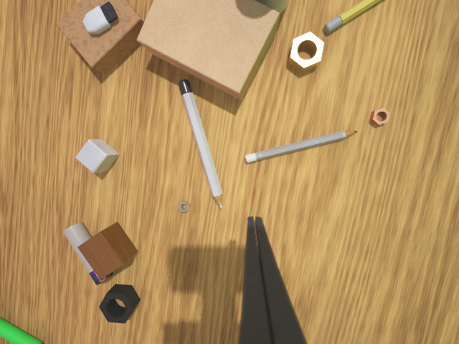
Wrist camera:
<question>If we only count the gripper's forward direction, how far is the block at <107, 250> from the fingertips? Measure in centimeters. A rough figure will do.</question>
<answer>about 8 centimeters</answer>
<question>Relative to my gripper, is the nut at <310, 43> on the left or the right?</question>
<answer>right</answer>
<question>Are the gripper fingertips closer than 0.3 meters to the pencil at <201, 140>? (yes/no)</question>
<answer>yes</answer>
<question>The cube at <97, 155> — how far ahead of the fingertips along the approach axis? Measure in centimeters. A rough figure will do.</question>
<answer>about 12 centimeters</answer>
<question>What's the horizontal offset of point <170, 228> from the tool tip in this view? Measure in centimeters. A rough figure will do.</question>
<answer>left 8 centimeters</answer>
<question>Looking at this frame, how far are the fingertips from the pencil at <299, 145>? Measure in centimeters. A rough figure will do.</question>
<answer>about 13 centimeters</answer>
